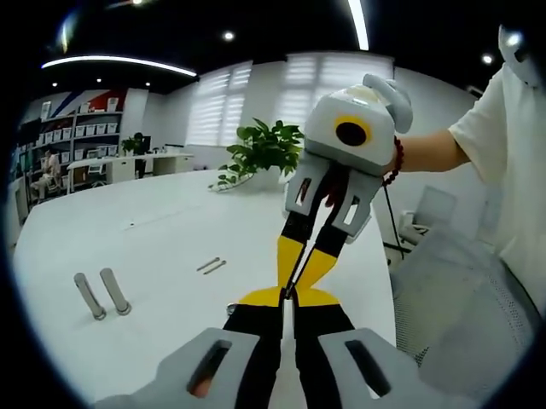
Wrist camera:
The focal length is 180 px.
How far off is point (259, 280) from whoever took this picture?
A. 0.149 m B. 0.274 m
B
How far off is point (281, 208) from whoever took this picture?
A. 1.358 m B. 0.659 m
B
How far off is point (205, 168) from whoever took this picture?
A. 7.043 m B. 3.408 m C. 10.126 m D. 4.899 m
B
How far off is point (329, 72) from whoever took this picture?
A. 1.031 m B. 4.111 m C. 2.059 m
C
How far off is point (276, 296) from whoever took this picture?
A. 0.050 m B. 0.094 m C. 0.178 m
B
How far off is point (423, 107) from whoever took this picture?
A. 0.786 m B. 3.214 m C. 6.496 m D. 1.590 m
D
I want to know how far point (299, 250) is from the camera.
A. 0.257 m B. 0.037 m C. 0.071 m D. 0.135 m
D
